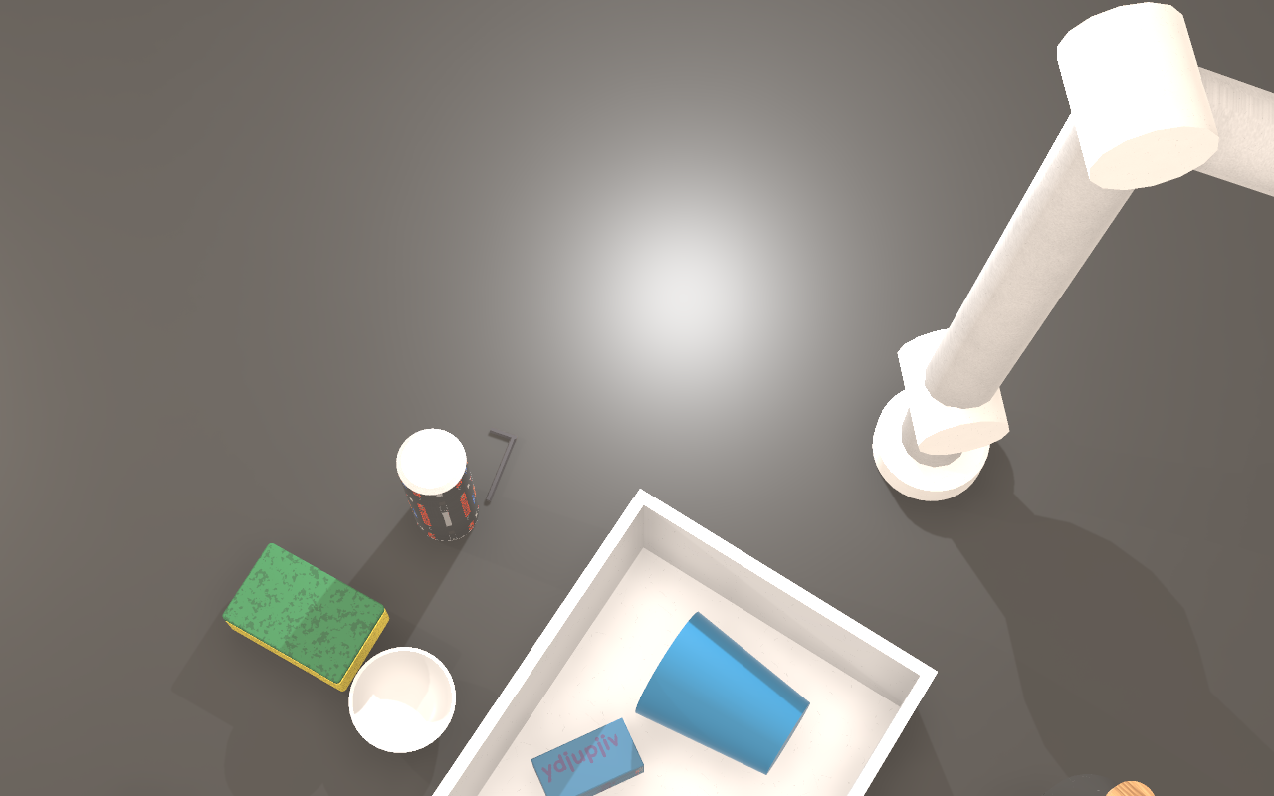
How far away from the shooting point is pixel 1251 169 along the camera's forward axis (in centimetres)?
105.4

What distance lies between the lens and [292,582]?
1513 millimetres

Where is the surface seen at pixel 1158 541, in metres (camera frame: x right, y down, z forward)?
(0.426, 0.117, 1.563)

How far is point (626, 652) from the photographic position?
1528 millimetres

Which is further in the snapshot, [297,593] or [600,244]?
[600,244]

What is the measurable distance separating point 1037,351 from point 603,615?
43.2 centimetres

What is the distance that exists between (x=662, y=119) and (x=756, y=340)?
226mm

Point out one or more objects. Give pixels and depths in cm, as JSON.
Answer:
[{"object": "sponge", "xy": [307, 617], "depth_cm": 150.3}, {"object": "bowl", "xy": [402, 699], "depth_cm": 151.4}]

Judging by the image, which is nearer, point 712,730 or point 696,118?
point 712,730

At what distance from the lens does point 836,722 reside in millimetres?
1508

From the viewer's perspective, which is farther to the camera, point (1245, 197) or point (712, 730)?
point (1245, 197)

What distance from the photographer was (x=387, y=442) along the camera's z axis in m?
1.593

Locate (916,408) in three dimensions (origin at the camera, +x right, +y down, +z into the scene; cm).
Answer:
(21.1, 0.8, 144.7)

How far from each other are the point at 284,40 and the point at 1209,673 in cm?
96.7

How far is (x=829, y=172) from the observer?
1681 millimetres

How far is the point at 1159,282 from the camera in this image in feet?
5.394

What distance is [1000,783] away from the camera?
149.5cm

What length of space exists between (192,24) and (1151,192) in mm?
869
